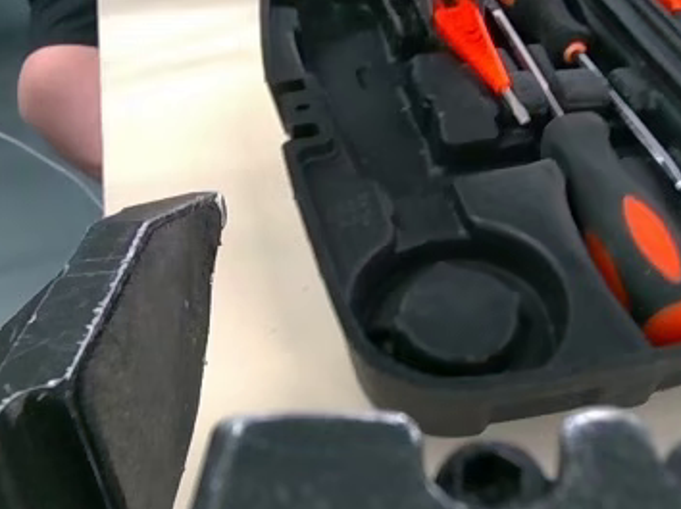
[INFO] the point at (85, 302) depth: 7 centimeters
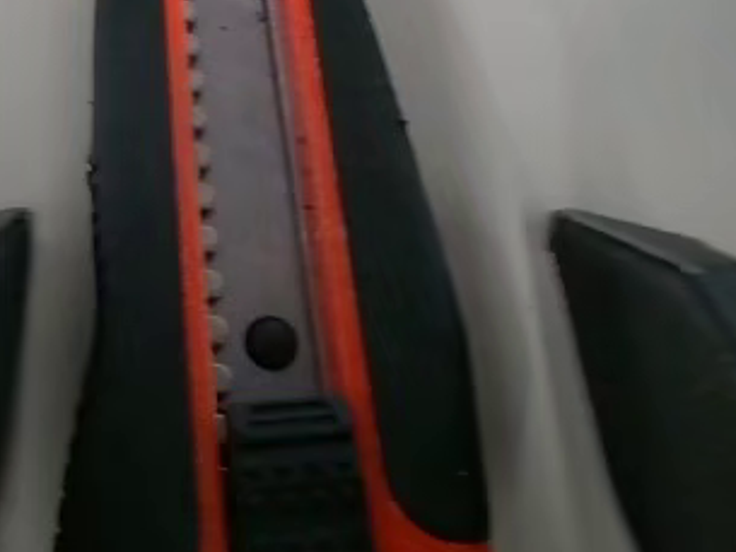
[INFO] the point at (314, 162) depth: 10 centimeters
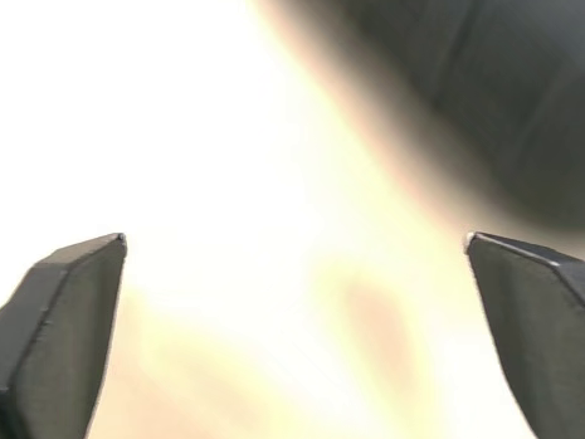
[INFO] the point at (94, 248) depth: 9 centimeters
